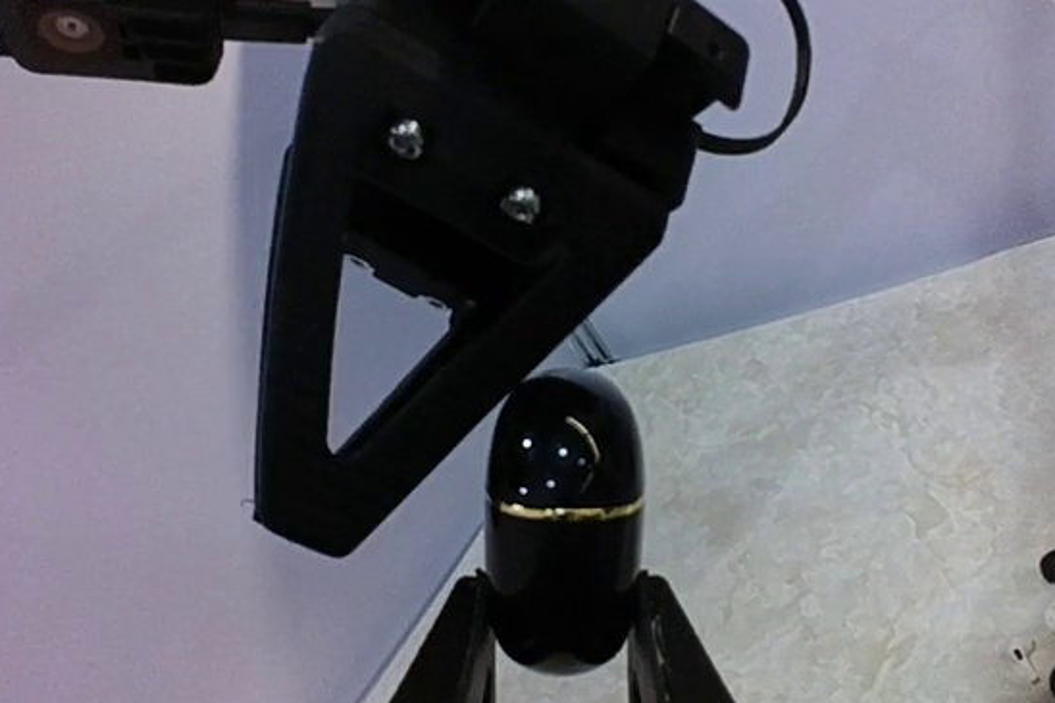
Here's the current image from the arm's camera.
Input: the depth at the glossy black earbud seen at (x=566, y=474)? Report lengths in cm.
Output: 8.0
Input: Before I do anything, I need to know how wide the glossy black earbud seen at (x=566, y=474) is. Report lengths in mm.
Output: 21
